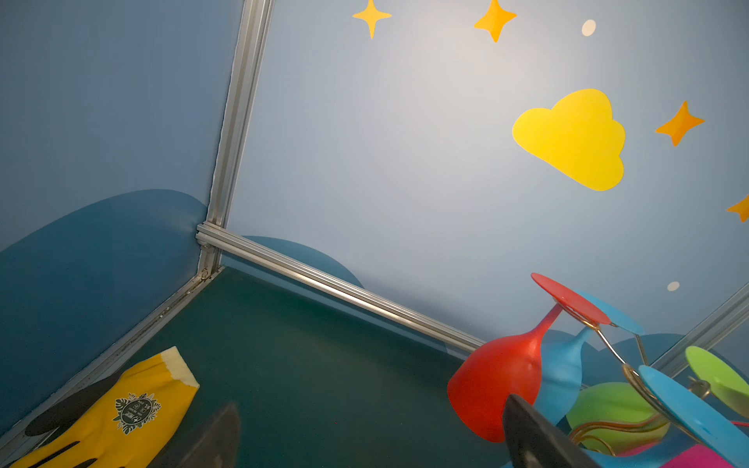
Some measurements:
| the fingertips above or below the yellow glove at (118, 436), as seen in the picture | above |
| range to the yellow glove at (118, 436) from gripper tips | 34 cm |
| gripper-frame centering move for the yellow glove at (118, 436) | left: 26 cm / down: 19 cm |
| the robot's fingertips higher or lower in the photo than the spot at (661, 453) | higher |
